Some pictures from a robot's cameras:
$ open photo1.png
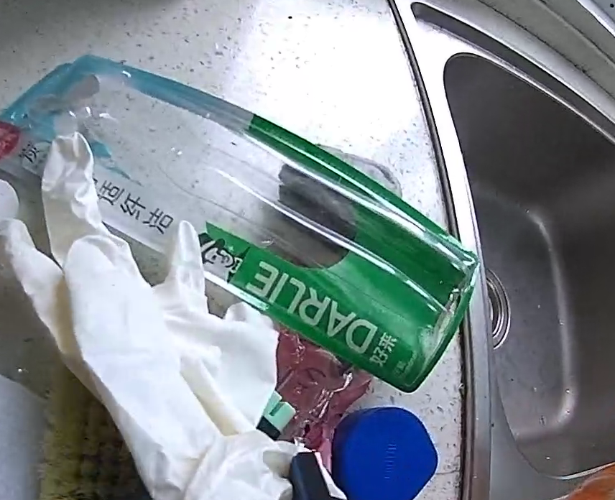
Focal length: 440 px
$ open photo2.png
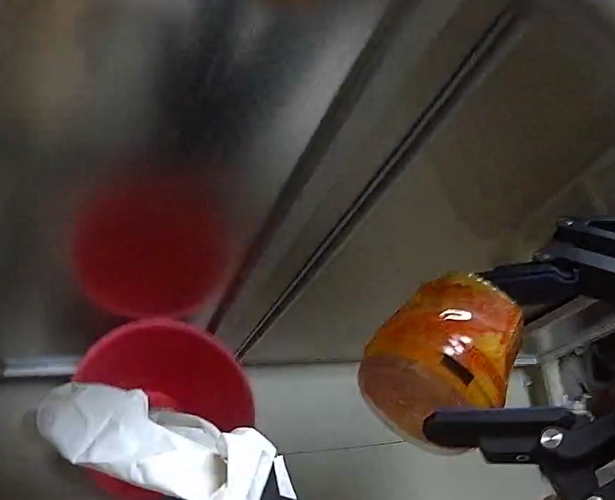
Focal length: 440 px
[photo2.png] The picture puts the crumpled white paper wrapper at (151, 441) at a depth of 103 millimeters.
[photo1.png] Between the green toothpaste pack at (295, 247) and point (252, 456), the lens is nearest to point (252, 456).
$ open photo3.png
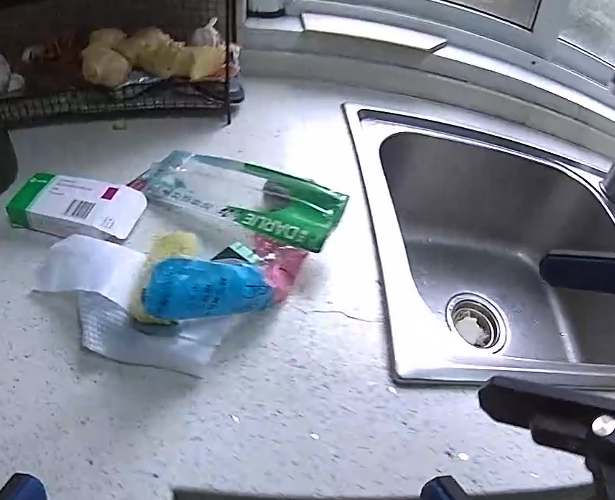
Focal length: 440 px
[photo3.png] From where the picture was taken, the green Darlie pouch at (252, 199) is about 392 millimeters away.
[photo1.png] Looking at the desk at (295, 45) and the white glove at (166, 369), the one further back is the desk.
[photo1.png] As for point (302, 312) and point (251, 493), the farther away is point (302, 312).
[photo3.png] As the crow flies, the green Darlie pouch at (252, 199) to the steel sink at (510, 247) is 535 millimeters.
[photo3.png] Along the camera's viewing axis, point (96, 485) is 228 millimeters out.
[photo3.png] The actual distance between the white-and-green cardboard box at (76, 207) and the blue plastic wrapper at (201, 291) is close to 187 millimeters.
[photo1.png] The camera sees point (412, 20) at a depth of 305 millimeters.
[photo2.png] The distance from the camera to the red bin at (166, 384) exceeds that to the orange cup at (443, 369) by 455 millimeters.
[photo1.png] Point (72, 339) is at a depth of 97 millimeters.
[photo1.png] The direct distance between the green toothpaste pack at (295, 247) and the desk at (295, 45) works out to 148 millimeters.
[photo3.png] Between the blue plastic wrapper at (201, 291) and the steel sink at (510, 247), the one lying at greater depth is the steel sink.
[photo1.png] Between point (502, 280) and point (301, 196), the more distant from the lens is point (502, 280).
